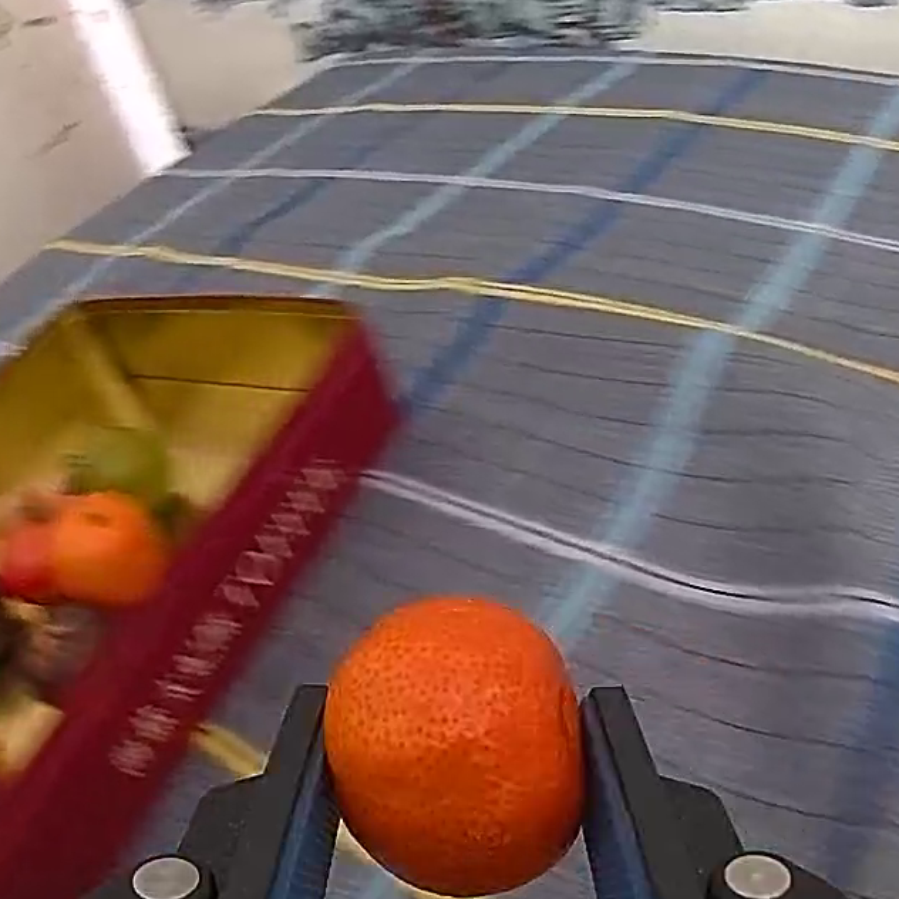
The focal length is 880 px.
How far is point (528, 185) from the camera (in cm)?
46.4
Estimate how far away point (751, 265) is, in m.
0.36
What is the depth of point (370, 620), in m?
0.27
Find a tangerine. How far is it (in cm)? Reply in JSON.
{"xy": [450, 726], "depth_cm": 9.8}
